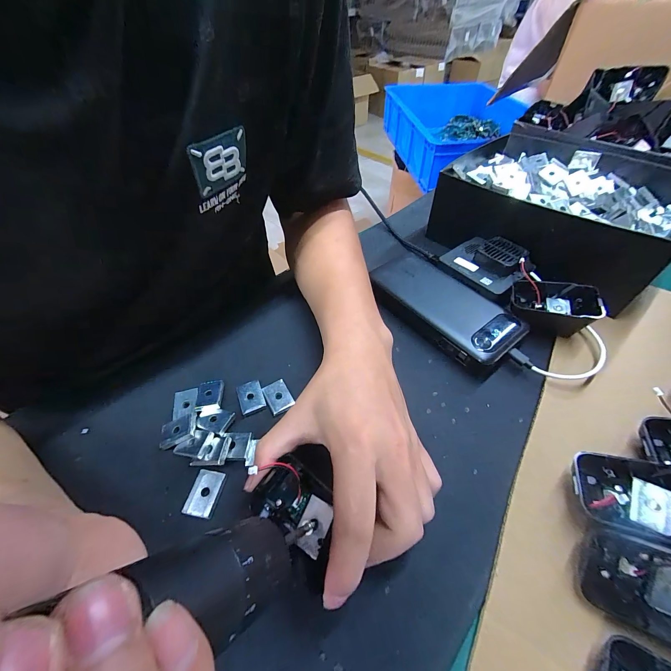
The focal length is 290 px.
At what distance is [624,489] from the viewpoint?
0.633 ft

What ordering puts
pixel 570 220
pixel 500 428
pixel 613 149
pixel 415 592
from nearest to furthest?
1. pixel 415 592
2. pixel 500 428
3. pixel 570 220
4. pixel 613 149

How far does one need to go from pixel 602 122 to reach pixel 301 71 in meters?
0.425

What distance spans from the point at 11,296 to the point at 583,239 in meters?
0.443

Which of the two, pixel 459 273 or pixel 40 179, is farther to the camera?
pixel 459 273

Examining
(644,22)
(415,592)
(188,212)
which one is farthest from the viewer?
(644,22)

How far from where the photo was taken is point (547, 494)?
202mm

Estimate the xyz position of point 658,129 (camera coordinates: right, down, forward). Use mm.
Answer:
(406, -259, 369)

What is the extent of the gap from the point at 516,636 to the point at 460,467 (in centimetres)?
8.8

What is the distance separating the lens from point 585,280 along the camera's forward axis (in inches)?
10.85

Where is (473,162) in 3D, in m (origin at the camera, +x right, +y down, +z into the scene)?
(0.195, -0.243, 0.413)

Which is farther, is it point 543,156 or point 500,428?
point 543,156

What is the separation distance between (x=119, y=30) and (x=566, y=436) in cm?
35.4

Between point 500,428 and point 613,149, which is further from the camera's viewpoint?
point 613,149

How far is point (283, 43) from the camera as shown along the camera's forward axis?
0.178m

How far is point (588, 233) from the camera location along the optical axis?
282mm

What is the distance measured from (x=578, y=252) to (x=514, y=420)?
181mm

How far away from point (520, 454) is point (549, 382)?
0.250 ft

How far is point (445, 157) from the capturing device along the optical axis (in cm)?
75.7

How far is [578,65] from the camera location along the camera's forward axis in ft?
1.628

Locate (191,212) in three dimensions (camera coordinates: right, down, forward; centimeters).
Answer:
(-9.7, -8.3, 19.8)

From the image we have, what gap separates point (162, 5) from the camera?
13.7cm

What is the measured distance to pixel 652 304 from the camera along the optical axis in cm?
32.3
